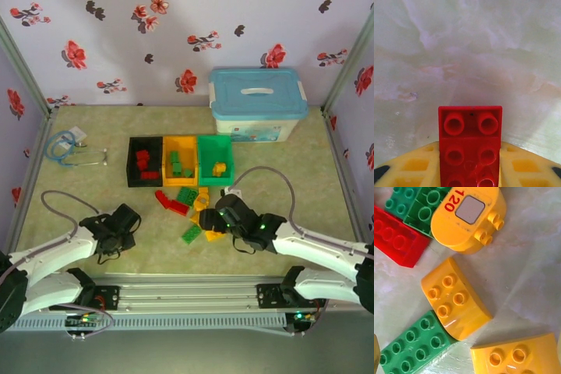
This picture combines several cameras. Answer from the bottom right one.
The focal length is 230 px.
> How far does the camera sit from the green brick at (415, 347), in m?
About 0.176 metres
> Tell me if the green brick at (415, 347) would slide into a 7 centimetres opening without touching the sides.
Yes
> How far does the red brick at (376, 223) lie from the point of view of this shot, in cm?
About 21.3 centimetres
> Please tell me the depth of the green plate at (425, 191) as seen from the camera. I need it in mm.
About 204 millimetres
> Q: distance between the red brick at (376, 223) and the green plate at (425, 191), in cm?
About 5.6 centimetres
